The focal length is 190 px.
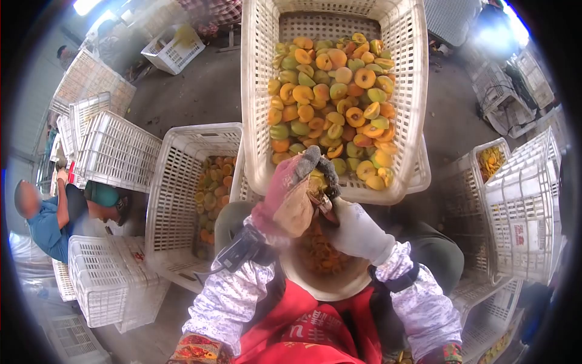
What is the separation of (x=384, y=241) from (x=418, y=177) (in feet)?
1.098

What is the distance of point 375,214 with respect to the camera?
25.83 inches

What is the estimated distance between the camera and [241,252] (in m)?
0.225

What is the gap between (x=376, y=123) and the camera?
1.249 feet

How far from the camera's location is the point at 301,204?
249 mm

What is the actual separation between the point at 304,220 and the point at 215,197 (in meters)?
0.545

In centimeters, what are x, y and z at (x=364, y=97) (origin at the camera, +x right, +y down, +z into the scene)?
(19.5, -24.7, 41.7)

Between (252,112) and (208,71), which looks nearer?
(252,112)

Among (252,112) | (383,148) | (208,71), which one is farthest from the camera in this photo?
(208,71)

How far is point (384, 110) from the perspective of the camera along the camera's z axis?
14.47 inches

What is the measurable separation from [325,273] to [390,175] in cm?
42.7

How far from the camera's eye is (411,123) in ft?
0.991

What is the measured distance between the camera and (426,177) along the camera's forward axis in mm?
398

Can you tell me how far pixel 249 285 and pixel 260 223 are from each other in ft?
0.357

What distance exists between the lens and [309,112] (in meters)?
0.431

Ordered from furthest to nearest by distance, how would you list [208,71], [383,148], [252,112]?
1. [208,71]
2. [383,148]
3. [252,112]

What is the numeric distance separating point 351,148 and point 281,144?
0.614ft

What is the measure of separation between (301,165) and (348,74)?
302mm

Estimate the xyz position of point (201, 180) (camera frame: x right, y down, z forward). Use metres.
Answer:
(-0.393, -0.049, 0.766)

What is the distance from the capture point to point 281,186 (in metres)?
0.248

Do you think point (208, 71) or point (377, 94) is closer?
point (377, 94)

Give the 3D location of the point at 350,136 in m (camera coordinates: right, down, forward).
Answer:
(0.155, -0.143, 0.446)
